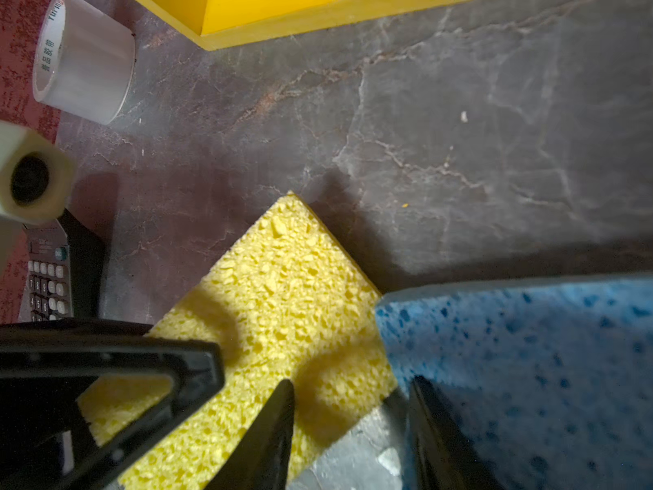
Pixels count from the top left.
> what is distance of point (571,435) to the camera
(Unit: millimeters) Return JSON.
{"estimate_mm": 62}
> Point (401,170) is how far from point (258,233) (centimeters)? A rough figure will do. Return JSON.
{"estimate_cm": 6}
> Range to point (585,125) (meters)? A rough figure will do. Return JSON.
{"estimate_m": 0.08}
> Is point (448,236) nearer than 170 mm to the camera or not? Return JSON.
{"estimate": true}
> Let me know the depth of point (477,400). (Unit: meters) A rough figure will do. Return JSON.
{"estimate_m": 0.07}
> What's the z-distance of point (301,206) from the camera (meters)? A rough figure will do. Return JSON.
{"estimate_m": 0.11}
